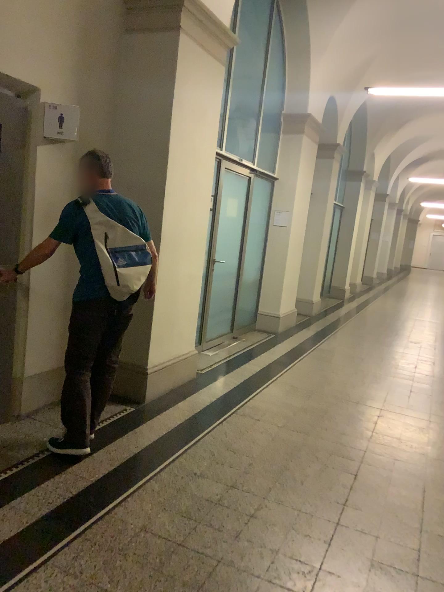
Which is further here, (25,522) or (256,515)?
(256,515)

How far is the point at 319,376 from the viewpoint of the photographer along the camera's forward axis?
16.3 ft

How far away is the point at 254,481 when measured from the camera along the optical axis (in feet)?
9.36

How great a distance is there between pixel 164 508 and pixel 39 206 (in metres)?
2.04

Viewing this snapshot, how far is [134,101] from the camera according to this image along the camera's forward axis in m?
3.74

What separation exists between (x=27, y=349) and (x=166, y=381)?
1.38 m

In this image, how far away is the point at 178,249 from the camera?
13.5 feet

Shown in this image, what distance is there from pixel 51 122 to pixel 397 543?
315 centimetres

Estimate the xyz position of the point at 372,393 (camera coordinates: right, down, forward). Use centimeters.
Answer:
(143, 98, 465)

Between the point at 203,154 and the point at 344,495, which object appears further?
the point at 203,154

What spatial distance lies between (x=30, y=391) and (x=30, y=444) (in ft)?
1.80

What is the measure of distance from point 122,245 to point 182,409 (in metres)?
1.50

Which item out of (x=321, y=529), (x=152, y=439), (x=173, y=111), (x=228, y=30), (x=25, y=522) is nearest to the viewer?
(x=25, y=522)

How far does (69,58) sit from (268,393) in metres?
3.06

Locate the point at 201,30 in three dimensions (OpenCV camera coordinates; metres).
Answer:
(-0.15, -1.99, 3.77)

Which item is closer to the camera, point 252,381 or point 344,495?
point 344,495

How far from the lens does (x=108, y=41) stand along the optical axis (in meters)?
3.61

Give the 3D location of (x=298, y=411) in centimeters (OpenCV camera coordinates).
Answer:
(63, 100, 402)

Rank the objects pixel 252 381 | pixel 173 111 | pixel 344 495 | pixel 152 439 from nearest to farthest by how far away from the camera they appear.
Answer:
pixel 344 495, pixel 152 439, pixel 173 111, pixel 252 381

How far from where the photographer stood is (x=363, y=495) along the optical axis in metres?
2.83

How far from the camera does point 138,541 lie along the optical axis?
221 cm

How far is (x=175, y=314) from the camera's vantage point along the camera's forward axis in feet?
13.9

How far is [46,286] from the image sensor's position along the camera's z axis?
135 inches
